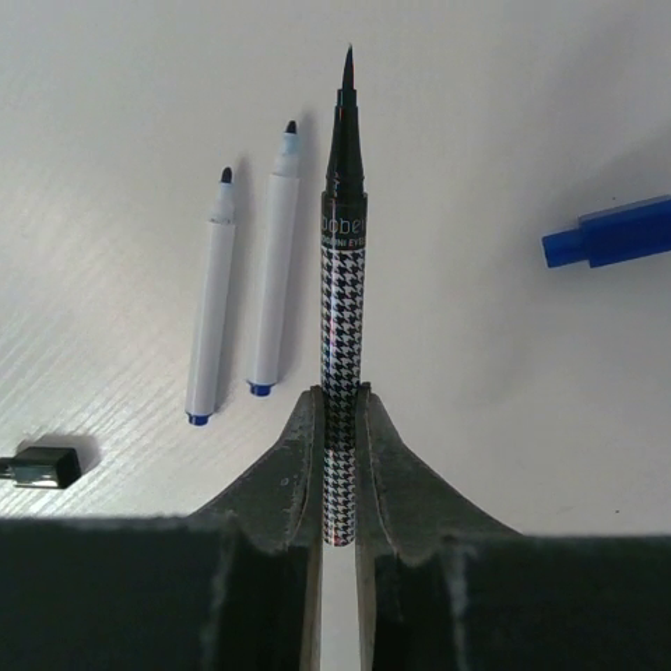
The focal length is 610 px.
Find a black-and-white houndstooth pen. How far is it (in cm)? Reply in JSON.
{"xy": [345, 199], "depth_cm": 12.1}
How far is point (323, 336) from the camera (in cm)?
13.4
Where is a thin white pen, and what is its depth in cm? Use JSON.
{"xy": [222, 231], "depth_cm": 19.2}
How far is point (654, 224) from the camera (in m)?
0.153
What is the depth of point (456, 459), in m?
0.195
